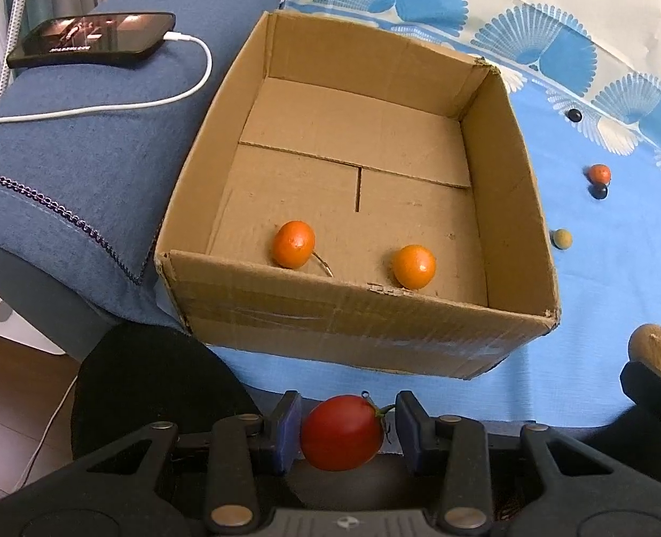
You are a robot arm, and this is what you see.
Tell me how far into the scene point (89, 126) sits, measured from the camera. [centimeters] approx. 23.8cm
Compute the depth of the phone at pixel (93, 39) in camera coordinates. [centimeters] approx. 25.9cm
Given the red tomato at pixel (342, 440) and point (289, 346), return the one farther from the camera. point (289, 346)
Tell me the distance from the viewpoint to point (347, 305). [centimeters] approx. 25.3cm
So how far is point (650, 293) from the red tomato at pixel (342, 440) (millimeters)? approx. 573mm
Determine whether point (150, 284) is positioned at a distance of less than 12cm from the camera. no
